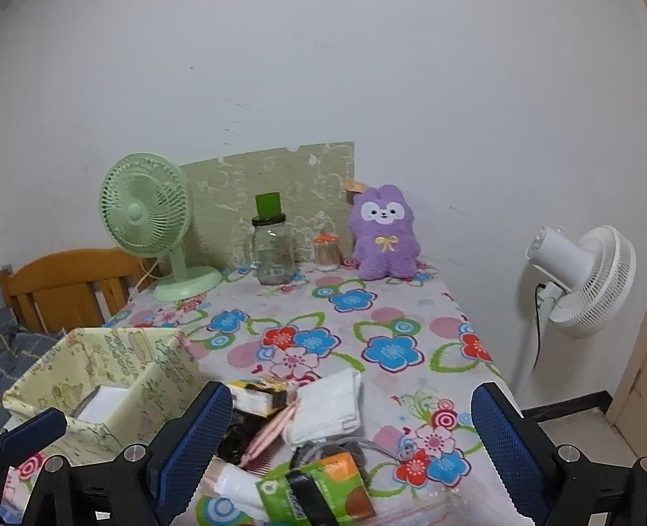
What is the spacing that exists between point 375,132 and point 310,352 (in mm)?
519

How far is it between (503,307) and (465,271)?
170 millimetres

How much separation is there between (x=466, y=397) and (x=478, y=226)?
552mm

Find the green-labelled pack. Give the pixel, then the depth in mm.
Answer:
(314, 500), 173 mm

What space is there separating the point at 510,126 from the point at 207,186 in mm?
766

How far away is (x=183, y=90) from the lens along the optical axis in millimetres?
681

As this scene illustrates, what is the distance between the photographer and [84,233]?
2.665 ft

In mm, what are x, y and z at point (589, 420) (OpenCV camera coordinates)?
(1093, 622, 866)

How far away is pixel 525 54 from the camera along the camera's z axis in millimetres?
579

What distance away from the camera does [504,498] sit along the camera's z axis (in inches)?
6.84

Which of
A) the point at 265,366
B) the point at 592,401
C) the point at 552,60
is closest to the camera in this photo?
the point at 265,366

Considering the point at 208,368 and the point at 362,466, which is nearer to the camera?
the point at 362,466

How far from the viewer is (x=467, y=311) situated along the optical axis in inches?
31.79

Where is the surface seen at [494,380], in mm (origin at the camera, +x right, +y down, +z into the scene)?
(196, 132, 314)

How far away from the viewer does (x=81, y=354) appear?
0.327 meters

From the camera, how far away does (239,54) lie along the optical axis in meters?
0.649

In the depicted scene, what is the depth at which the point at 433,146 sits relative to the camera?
2.265 feet

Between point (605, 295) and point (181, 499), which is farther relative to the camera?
point (605, 295)
